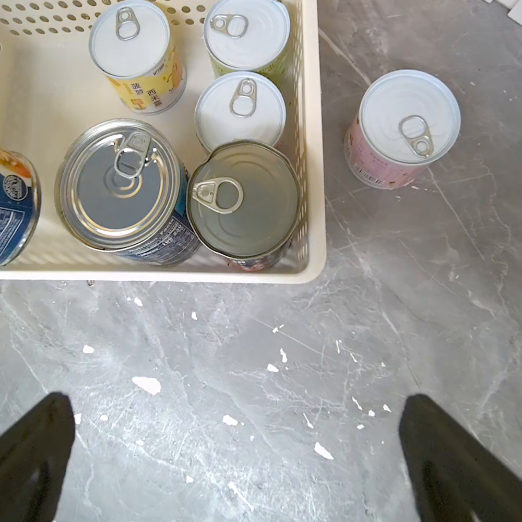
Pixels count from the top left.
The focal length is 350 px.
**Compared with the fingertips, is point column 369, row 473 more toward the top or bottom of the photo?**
bottom

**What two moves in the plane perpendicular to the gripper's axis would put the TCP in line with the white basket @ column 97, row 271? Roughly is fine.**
96 millimeters to the left; 64 millimeters down

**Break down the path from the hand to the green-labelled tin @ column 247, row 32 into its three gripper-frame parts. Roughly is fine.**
16 millimeters to the right; 82 millimeters up; 276 millimeters forward

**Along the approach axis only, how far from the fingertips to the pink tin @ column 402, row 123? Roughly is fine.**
approx. 212 millimeters

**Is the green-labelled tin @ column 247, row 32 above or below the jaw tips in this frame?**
above

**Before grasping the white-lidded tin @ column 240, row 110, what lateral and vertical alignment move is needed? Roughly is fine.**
10 millimeters to the right; 28 millimeters up

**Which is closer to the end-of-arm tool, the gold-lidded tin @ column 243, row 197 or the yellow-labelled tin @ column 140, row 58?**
the gold-lidded tin

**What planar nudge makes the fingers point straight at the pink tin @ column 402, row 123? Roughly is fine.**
135 millimeters to the right; 22 millimeters up

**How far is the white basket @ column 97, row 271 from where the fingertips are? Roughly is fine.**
approx. 189 millimeters

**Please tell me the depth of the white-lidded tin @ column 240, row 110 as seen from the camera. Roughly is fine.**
approx. 291 millimeters

